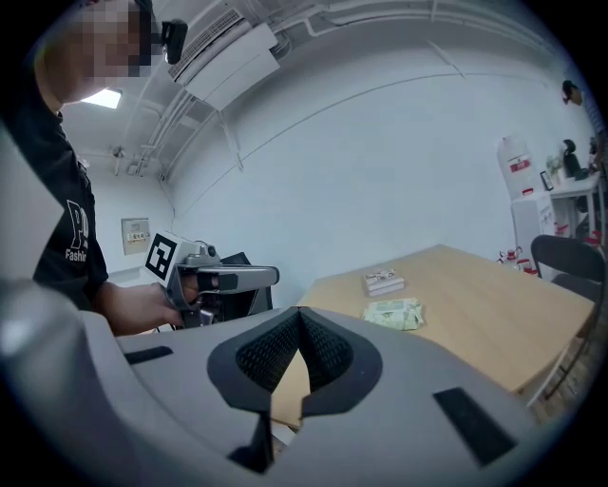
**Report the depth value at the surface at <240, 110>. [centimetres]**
137.3cm

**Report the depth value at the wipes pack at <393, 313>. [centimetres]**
35.2cm

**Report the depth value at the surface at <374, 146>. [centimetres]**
93.9cm

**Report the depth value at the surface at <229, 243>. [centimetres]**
157.3cm

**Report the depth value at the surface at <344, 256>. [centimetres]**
111.3cm

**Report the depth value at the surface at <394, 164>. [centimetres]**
90.3cm

